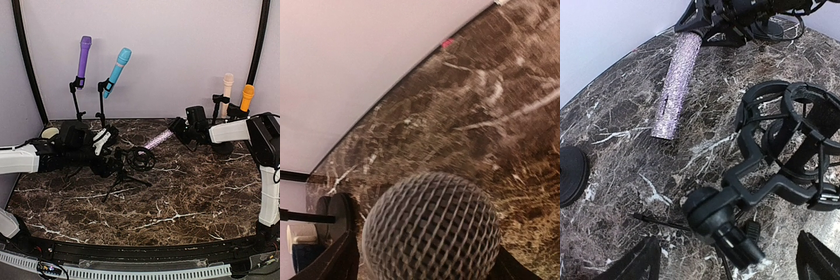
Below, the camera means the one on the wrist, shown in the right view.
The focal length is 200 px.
Q: The round black shock-mount cage at pixel [746, 140]: how far in front of the fingers, along the direction the hand points? [mm]
A: 26 millimeters
Q: Does the black tripod microphone stand at pixel [717, 217] lie closer than 20 millimeters to the tips of the claw?
A: No
Q: The gripper tips — how far from the purple glitter-covered microphone at pixel [675, 87]? [mm]
A: 249 millimeters
